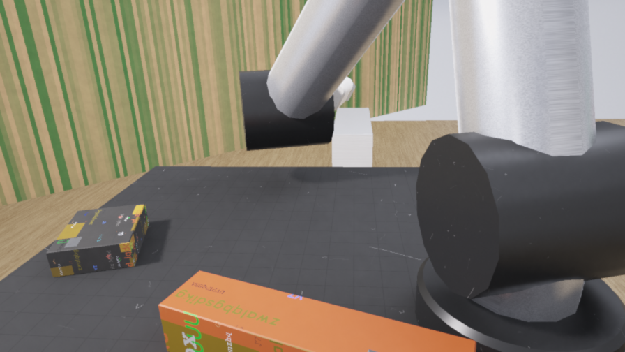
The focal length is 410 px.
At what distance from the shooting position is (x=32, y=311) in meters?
0.337

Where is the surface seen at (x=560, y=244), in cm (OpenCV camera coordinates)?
(13.3, 3.7, 22.1)

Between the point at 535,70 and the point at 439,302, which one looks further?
the point at 439,302

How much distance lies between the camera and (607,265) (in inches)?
9.39

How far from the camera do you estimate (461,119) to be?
27.2cm

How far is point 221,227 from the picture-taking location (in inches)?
18.31

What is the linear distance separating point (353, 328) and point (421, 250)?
0.587ft

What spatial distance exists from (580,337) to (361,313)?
128 millimetres

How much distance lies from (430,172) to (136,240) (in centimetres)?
29.3

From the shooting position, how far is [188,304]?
27.5cm

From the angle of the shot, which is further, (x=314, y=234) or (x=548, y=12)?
(x=314, y=234)

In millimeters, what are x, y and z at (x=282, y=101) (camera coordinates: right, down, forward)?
(-36, -87, 486)

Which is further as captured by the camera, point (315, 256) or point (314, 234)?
point (314, 234)

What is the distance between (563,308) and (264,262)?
0.245m

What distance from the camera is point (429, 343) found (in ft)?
0.771

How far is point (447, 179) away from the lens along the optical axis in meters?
0.262

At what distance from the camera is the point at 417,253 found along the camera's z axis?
0.400 meters
